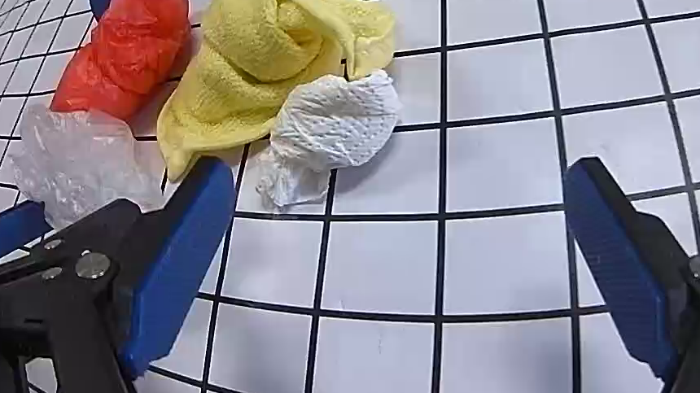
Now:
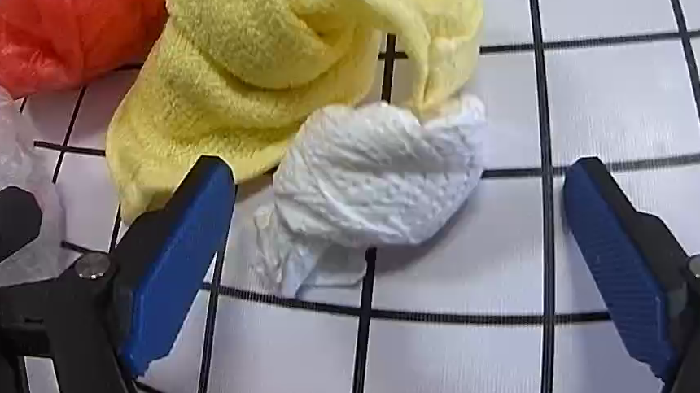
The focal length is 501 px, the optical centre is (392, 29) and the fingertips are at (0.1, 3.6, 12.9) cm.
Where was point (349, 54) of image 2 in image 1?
[319, 56]
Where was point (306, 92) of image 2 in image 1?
[292, 82]
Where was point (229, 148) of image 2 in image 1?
[243, 123]
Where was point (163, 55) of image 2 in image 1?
[199, 63]
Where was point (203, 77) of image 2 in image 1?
[226, 74]
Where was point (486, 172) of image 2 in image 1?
[403, 125]
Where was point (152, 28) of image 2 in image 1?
[190, 51]
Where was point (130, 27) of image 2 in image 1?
[176, 49]
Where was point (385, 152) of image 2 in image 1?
[329, 100]
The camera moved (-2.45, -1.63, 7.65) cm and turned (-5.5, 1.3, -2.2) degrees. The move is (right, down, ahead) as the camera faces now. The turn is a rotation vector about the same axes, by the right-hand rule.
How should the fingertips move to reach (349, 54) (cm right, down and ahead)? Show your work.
Match in image 1: (319, 56)
Lens distortion: small
With the camera's turn undone = (319, 56) rotated by (5.5, -1.3, 2.2) degrees = (307, 5)
Parallax in y = 5 - 54 = -49 px
Pixels from centre = 5 - 29 = -24 px
Depth = (focal length * move down - pixels from centre * move ahead) / parallax = (501 * (-1.63) - (-24) * 7.65) / (-49) = (-816.63 - (-183.6)) / (-49) = -633.03 / (-49) = 12.9 cm
Right of the camera = (x - centre x) * depth / focal length = (349 - 392) * 12.9 / 501 = -1.1 cm
Down from the camera = (y - centre y) * depth / focal length = (54 - 29) * 12.9 / 501 = 0.6 cm
Offset = (right, down, depth) - fingertips = (-1.1, 0.6, 12.9) - (0.1, 3.6, 12.9) = (-1.2, -3.0, 0.0) cm
Between the fingers? no
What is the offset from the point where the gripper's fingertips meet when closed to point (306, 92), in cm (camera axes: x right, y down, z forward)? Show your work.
Match in image 1: (292, 82)
Lens distortion: small
With the camera's turn undone = (292, 82) rotated by (5.5, -1.3, 2.2) degrees = (280, 30)
Parallax in y = 30 - 92 = -62 px
Pixels from centre = 30 - 29 = 1 px
Depth = (focal length * move down - pixels from centre * move ahead) / parallax = (501 * (-1.63) - 1 * 7.65) / (-62) = (-816.63 - 7.65) / (-62) = -824.28 / (-62) = 13.3 cm
Right of the camera = (x - centre x) * depth / focal length = (306 - 392) * 13.3 / 501 = -2.3 cm
Down from the camera = (y - centre y) * depth / focal length = (92 - 29) * 13.3 / 501 = 1.7 cm
Offset = (right, down, depth) - fingertips = (-2.3, 1.7, 13.3) - (0.1, 3.6, 12.9) = (-2.4, -1.9, 0.4) cm
Between the fingers? maybe
